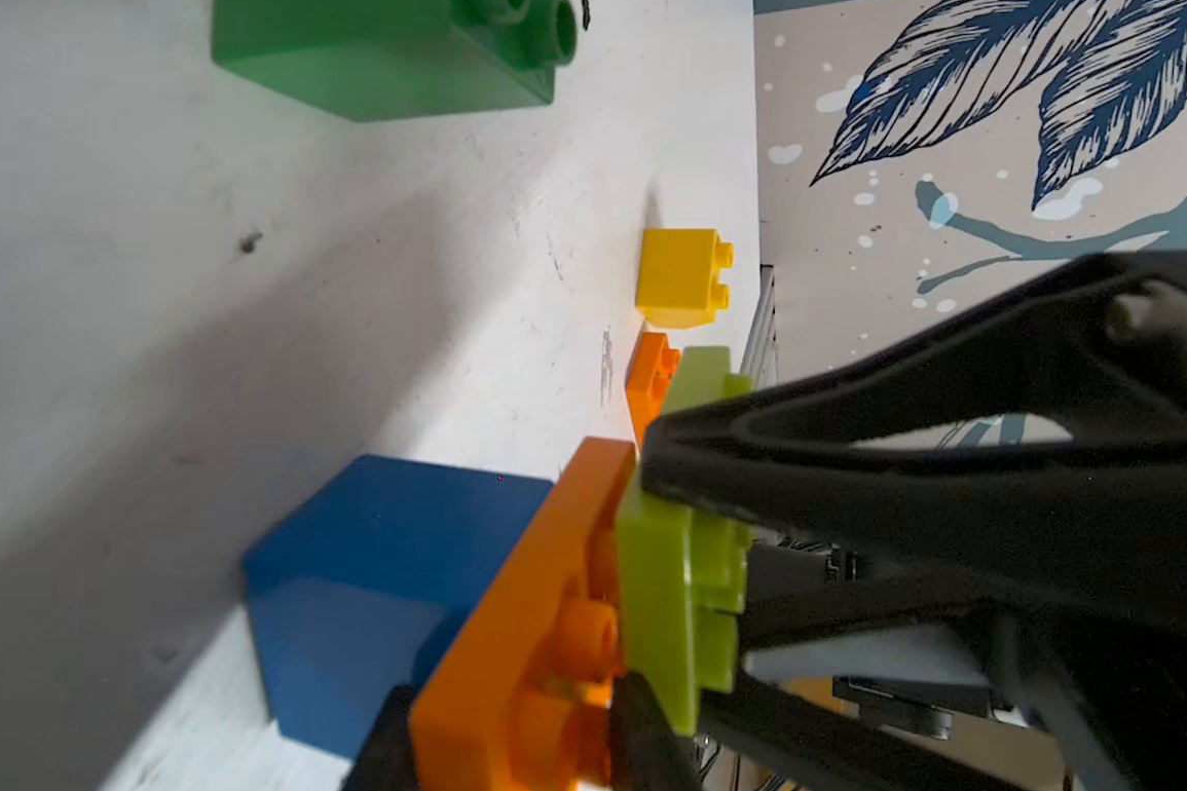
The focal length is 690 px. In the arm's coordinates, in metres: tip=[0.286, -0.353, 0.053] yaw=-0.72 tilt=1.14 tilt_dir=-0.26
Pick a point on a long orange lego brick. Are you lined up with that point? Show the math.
Long orange lego brick: pixel (520, 673)
Going straight down, the gripper lands at: (362, 662)
Offset right in the image: about -0.016 m (measured in the arm's xy plane; from this camera angle, the point appears right of the landing spot)
Offset up in the image: about 0.015 m
Image right, in the arm's axes = (cos(yaw), sin(yaw)) = (cos(-0.72), sin(-0.72)) = (0.752, -0.659)
Image up, in the arm's axes = (-sin(yaw), cos(yaw)) = (0.659, 0.752)
Move = offset right * image right + offset up * image up = -0.016 * (0.752, -0.659) + 0.015 * (0.659, 0.752) = (-0.002, 0.022) m
New position = tip + move = (0.286, -0.353) + (-0.002, 0.022) = (0.284, -0.331) m
Length of the move = sqrt((-0.002)^2 + 0.022^2) = 0.022 m
Lined up (within 0.02 m)? 0.022 >= 0.02, so no
